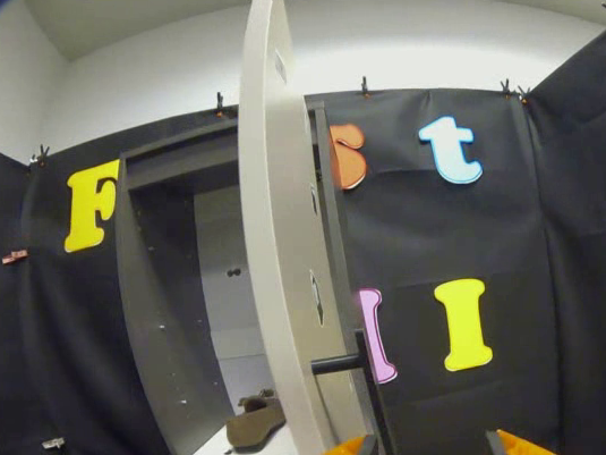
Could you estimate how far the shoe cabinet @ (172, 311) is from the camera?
~720 millimetres.
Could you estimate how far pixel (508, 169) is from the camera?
~1149 millimetres.
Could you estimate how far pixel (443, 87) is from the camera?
~1267 millimetres.
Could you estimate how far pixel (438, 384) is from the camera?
~1006 millimetres.
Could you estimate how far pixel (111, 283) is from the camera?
~996 millimetres.
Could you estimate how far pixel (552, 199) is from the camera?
~1074 millimetres.
